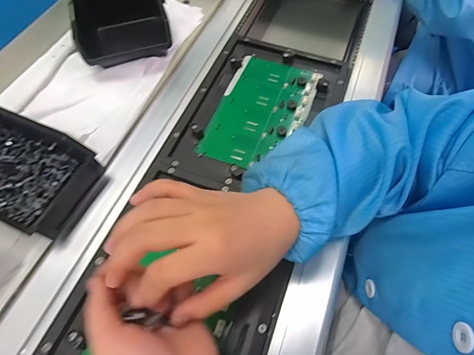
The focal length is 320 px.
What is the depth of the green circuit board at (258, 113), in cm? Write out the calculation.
Edges: (286, 64), (233, 165)
True size ≈ 15.7 cm
Size in the image = sqrt((286 - 233)^2 + (165 - 64)^2) = 114 px
Depth = focal length * true size / size in the image = 320 * 15.7 / 114 = 44.1 cm
